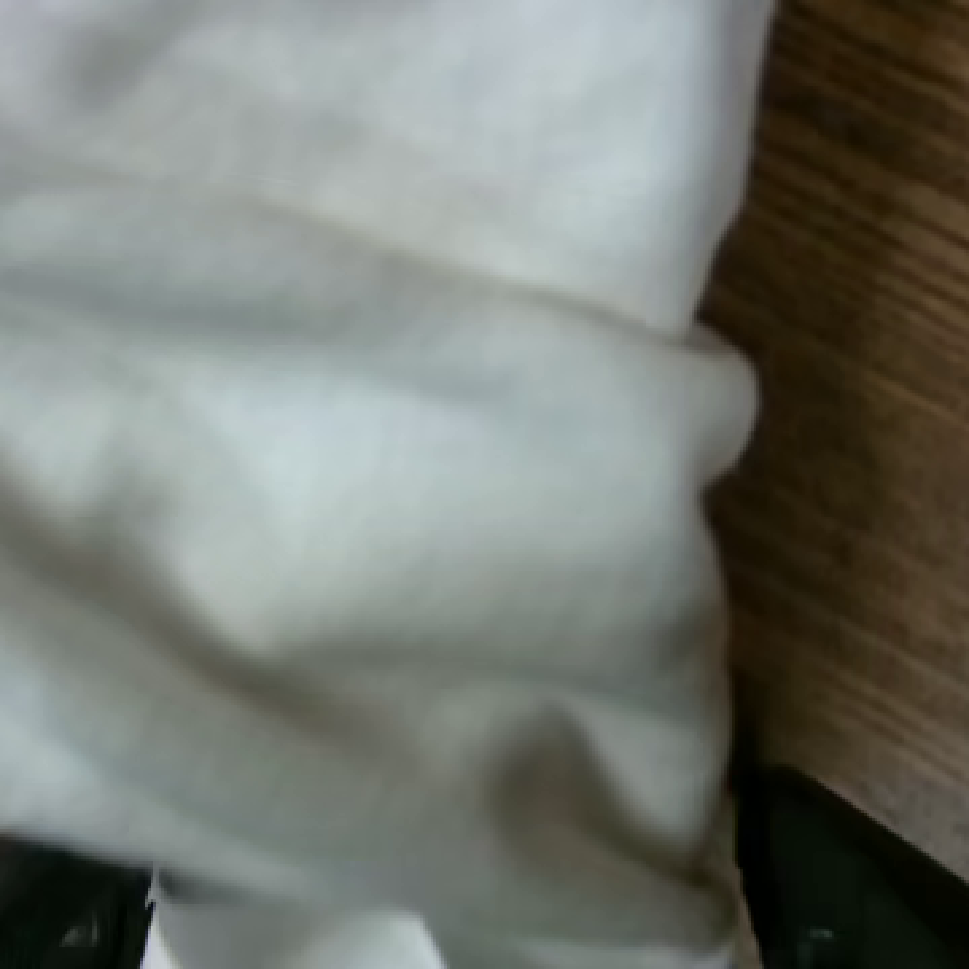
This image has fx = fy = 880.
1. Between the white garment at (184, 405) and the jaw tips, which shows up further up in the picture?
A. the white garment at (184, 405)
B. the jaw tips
A
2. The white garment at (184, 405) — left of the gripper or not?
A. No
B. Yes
B
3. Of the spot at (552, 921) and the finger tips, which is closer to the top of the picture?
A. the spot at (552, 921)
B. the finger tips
B
